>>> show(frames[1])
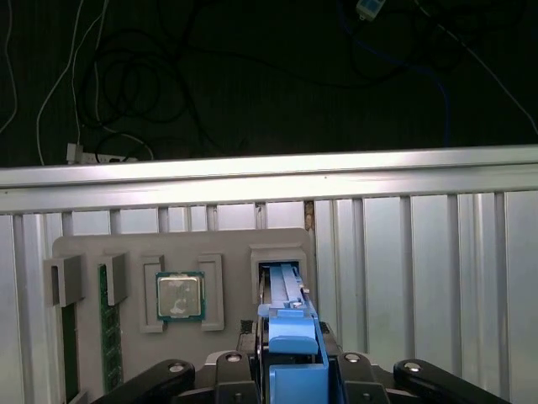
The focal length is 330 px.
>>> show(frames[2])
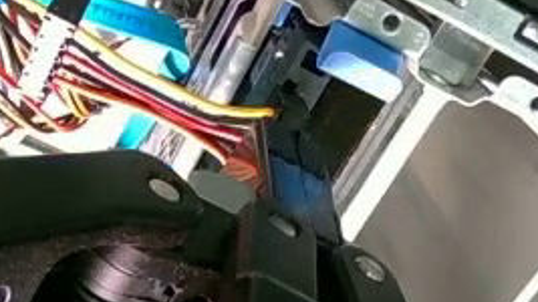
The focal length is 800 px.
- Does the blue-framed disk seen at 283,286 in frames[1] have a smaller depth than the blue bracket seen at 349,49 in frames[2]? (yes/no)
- No
